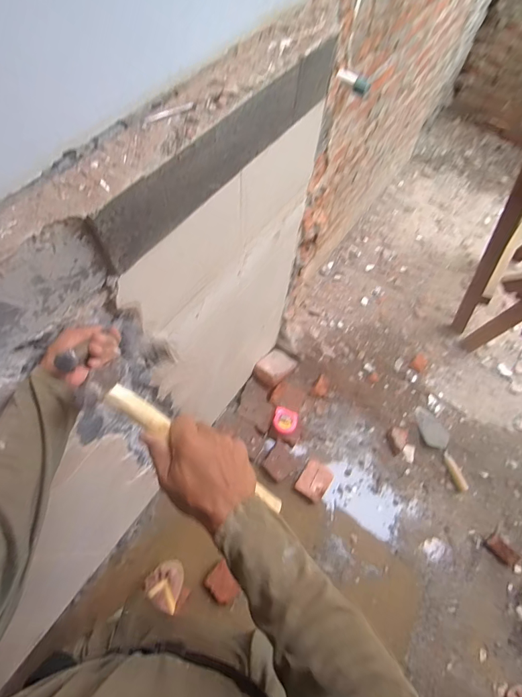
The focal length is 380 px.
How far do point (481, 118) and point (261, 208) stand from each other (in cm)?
207.2

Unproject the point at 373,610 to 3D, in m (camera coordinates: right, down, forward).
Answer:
(0.355, 0.827, 1.206)

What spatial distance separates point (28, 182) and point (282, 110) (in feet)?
1.284

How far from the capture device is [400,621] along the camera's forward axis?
1.194 m

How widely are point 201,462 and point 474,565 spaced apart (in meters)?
1.309

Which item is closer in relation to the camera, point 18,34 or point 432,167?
point 18,34

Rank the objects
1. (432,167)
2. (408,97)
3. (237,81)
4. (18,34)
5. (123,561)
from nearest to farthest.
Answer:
1. (18,34)
2. (237,81)
3. (123,561)
4. (408,97)
5. (432,167)

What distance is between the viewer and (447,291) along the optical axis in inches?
66.91

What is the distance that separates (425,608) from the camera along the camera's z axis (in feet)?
3.963

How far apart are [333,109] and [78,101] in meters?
0.516

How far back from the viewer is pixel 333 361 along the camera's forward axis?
1521mm

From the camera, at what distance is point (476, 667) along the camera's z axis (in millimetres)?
1140

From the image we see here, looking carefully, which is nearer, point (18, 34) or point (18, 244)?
point (18, 244)

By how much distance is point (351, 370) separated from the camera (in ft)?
4.987

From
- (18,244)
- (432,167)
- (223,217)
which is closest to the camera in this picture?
(18,244)

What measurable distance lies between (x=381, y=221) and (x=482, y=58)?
0.984 meters

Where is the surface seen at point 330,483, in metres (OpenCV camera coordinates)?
(0.240, 0.465, 1.319)

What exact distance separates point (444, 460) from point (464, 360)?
0.416 metres

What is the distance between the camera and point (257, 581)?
1.127 feet

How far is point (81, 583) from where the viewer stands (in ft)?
3.594

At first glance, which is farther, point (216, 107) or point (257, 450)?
point (257, 450)

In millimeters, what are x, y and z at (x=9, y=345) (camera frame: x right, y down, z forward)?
(-277, -3, 421)

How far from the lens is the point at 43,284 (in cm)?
41.3
